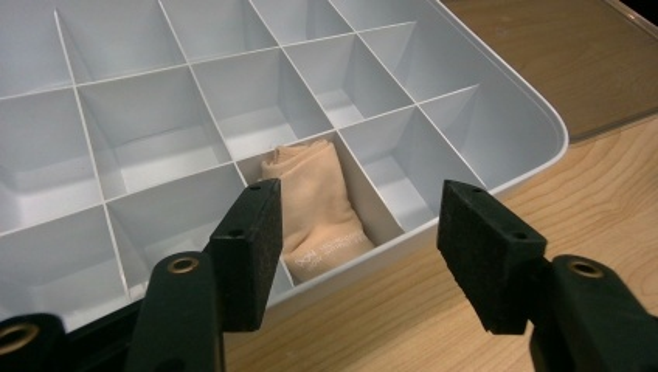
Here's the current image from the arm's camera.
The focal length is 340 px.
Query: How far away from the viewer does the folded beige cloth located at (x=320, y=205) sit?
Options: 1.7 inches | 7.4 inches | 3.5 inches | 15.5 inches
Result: 7.4 inches
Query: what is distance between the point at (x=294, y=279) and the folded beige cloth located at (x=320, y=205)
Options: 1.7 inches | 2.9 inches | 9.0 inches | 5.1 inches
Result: 1.7 inches
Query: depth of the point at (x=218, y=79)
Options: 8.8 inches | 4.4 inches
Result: 8.8 inches
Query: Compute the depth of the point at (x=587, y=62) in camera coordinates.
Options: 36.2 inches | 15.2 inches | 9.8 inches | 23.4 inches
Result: 15.2 inches
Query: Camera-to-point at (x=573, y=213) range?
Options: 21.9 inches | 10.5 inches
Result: 10.5 inches
